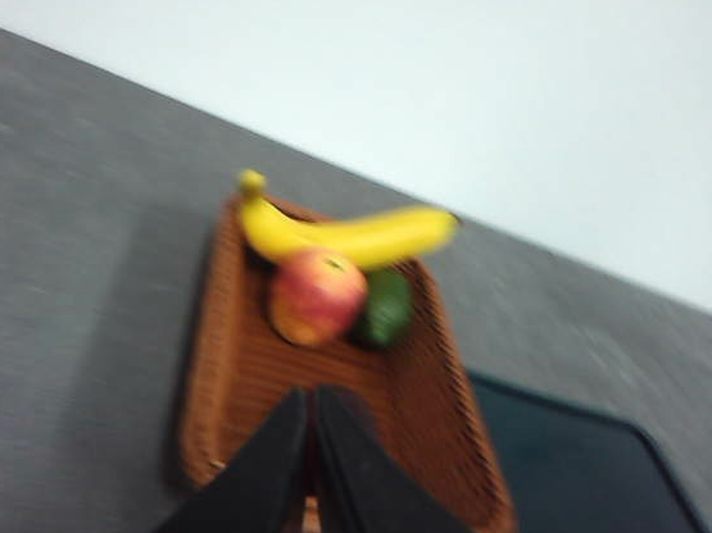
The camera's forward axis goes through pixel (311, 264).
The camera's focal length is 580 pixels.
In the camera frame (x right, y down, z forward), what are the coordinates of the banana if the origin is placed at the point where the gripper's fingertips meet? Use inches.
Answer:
(2.1, -1.9, 14.1)
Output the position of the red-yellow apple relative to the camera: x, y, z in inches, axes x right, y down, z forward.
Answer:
(0.2, 0.7, 16.2)
